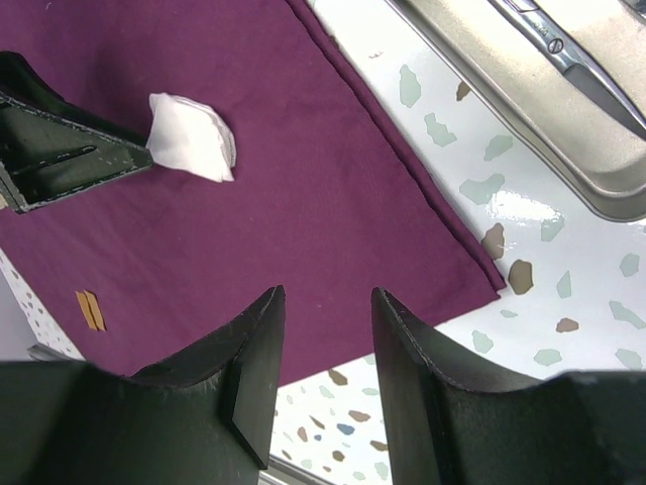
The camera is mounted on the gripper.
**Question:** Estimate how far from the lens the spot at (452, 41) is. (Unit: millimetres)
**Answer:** 178 mm

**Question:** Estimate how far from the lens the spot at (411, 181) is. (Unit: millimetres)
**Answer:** 211 mm

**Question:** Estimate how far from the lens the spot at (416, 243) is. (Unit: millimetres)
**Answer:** 226 mm

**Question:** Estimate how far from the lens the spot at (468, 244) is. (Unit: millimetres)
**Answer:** 210 mm

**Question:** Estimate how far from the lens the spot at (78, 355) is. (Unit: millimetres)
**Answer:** 626 mm

